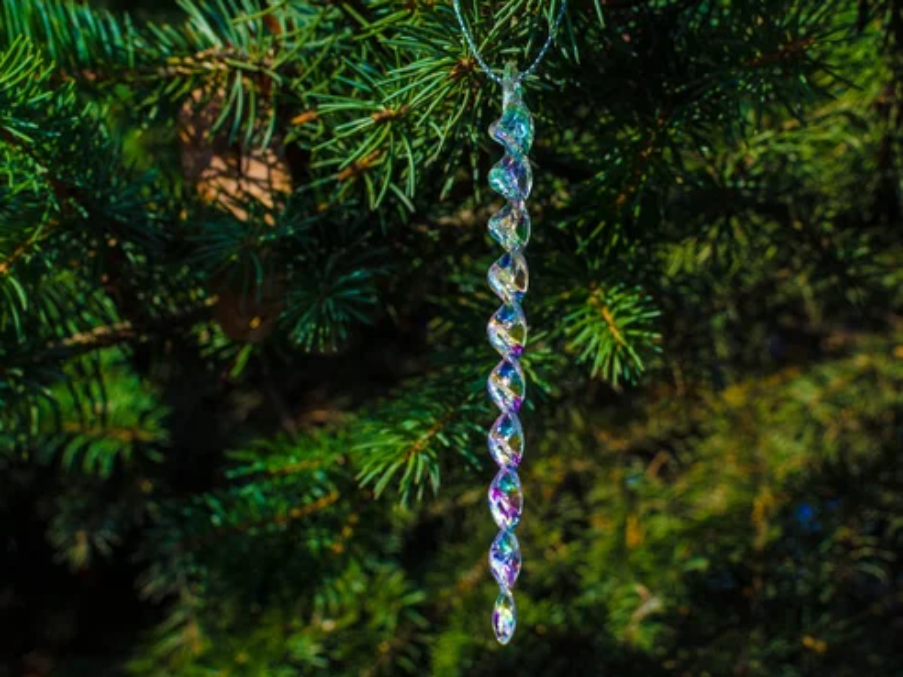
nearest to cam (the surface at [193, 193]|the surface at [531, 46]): The surface at [531, 46]
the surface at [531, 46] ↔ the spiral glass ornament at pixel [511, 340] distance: 79 millimeters
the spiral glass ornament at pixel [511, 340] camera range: 415 millimeters
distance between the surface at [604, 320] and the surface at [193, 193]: 138 millimeters
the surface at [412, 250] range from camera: 523 millimeters
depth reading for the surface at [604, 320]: 481 millimeters
